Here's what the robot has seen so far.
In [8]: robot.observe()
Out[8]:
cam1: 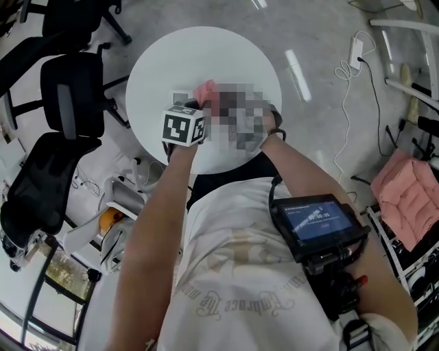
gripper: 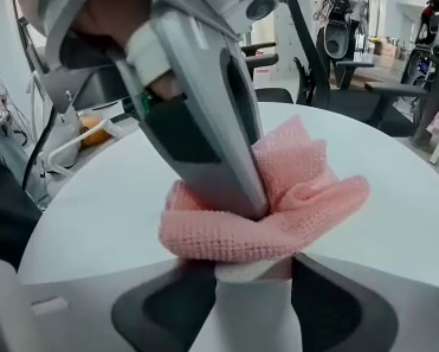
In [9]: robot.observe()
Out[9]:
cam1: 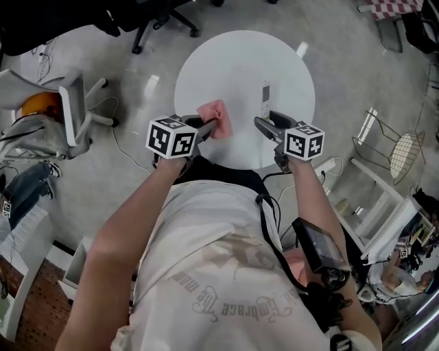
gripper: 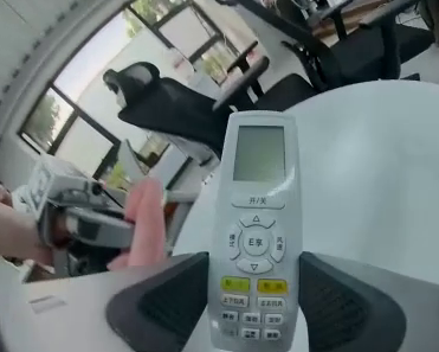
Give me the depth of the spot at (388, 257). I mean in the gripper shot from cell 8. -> 8.8cm
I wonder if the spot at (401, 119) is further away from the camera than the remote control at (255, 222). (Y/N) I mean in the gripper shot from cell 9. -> Y
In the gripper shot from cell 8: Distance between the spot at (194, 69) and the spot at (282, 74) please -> 326.6cm
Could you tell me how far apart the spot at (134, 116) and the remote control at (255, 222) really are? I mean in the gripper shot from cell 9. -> 78.1cm
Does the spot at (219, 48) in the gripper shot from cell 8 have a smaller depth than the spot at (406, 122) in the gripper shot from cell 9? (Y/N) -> Y
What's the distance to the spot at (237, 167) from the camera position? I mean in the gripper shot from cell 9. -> 10.2cm
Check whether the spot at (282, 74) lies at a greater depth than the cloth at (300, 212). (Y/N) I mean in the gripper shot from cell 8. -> Y
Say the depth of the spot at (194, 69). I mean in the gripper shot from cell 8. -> 6.3cm
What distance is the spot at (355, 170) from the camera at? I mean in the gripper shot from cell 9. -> 14.9cm
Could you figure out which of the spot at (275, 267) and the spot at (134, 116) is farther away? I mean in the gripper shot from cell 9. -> the spot at (134, 116)
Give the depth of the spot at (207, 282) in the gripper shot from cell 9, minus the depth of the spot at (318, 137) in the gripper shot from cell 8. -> -11.4cm
